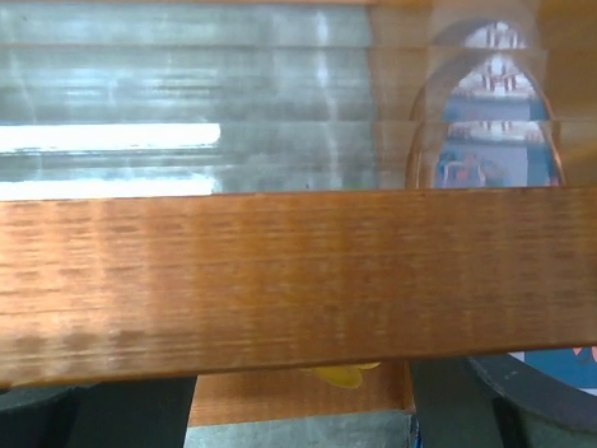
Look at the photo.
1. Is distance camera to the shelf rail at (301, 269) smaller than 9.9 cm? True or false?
True.
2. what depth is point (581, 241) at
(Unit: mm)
58 mm.
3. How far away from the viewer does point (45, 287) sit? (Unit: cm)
5.3 cm.
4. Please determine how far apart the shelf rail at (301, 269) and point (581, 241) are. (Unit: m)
0.034 m.
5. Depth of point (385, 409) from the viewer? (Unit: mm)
198 mm.
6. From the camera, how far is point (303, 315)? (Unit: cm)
5.4 cm.
